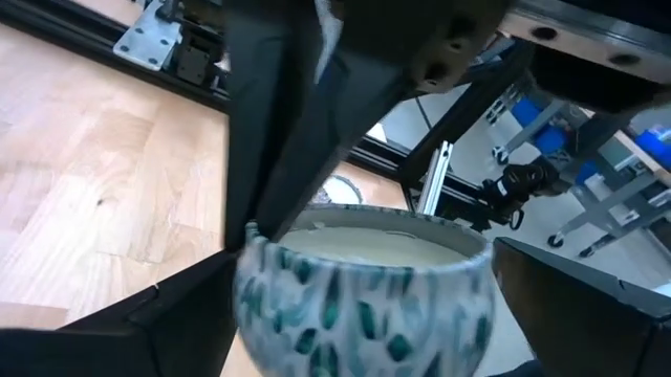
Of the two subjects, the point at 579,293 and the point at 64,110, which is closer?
the point at 579,293

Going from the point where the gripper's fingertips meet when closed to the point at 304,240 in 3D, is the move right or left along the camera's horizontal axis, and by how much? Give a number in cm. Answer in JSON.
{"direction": "left", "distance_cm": 2.0}

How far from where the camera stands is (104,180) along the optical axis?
297mm

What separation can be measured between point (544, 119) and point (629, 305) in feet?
13.673

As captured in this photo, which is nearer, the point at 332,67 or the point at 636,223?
the point at 332,67

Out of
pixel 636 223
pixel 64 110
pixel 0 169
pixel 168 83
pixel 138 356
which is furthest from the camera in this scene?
pixel 636 223

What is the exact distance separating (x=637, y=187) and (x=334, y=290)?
3932mm

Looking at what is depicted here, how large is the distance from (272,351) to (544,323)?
67 mm

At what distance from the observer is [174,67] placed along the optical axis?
416 mm

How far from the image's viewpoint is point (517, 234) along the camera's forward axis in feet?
9.445

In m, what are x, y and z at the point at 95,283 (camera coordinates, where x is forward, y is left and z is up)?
(0.243, 0.175, -0.066)

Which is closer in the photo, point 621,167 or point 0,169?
point 0,169

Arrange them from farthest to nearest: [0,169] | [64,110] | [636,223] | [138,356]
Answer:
[636,223] → [64,110] → [0,169] → [138,356]

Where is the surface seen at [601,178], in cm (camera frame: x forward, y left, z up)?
(342.6, -268.2, 13.7)

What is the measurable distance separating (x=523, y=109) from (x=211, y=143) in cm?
434.8

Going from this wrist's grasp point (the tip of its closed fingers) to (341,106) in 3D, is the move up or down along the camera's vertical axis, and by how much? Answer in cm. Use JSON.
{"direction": "up", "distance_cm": 3.8}

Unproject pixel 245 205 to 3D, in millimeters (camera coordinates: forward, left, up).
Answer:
(81, 22, -3)

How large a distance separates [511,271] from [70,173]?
1.103 feet

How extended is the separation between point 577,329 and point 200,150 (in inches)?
14.95

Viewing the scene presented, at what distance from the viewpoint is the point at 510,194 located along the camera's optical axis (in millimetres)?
664

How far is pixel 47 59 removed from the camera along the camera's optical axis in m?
0.350

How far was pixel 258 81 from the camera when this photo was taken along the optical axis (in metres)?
0.076

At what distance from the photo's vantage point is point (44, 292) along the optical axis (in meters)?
0.223

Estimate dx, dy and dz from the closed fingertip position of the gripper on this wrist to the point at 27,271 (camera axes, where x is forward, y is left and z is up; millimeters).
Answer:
(116, 218, -35)

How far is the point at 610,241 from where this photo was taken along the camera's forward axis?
3.282 metres

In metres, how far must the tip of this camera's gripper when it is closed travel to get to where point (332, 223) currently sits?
0.016

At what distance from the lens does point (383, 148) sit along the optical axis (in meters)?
0.587
